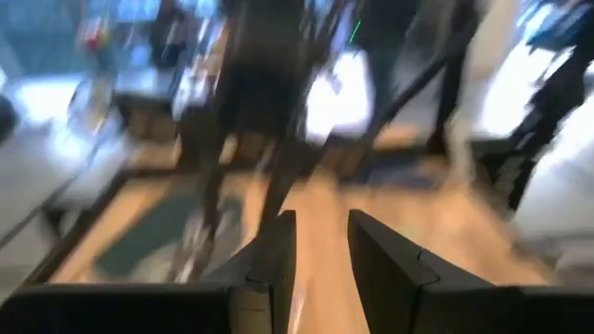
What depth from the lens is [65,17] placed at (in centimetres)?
350.3

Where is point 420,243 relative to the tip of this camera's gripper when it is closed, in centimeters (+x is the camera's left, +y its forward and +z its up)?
(-18.1, 36.0, -9.6)

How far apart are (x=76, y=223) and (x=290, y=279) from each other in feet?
2.051

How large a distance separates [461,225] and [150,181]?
63.9 centimetres

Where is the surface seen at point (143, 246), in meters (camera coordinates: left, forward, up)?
(0.248, 0.477, -0.122)

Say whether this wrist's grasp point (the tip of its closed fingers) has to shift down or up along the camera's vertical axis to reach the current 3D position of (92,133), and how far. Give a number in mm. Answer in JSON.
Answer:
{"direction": "up", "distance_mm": 392}

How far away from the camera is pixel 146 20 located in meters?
3.285

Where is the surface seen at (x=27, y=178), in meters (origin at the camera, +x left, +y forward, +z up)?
(2.260, 2.474, -0.073)

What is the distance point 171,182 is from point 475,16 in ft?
2.262

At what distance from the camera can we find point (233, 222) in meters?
0.536

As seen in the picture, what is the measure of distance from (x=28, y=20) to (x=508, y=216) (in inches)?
200.81

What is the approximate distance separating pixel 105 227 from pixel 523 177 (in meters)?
0.914

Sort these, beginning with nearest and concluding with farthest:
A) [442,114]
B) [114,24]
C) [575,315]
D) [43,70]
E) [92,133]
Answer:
[575,315]
[442,114]
[92,133]
[114,24]
[43,70]

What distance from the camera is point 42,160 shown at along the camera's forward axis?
2773 millimetres

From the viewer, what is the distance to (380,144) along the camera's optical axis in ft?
2.405

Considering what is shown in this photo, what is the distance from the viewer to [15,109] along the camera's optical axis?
11.743 ft

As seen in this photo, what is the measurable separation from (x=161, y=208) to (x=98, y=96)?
3.262 meters

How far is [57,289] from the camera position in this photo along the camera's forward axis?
0.109 ft

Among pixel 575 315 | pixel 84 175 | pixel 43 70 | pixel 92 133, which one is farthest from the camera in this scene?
pixel 43 70

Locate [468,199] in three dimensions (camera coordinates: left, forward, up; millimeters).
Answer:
(-314, 554, -54)

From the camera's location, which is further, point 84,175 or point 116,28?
point 116,28

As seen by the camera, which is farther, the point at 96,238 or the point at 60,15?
the point at 60,15

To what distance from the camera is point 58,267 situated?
472 mm

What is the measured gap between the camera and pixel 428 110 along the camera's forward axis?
25.07 inches

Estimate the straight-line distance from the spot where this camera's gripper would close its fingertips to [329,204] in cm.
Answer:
46.5

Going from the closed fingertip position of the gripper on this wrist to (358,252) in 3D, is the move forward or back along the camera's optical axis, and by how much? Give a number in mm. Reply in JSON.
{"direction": "back", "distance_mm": 19}

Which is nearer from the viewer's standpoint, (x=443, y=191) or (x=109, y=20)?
(x=443, y=191)
